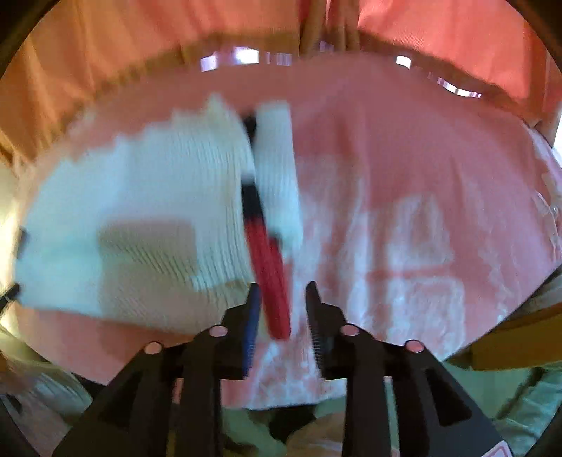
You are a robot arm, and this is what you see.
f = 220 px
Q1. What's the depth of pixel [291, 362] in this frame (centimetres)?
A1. 14.2

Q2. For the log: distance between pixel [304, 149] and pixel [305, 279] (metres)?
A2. 0.150

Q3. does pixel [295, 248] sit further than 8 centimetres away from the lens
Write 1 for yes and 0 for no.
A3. 1

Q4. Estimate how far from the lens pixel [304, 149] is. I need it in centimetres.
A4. 23.6

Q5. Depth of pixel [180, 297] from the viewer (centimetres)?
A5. 16.3

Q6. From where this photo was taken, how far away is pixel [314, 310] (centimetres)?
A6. 9.3

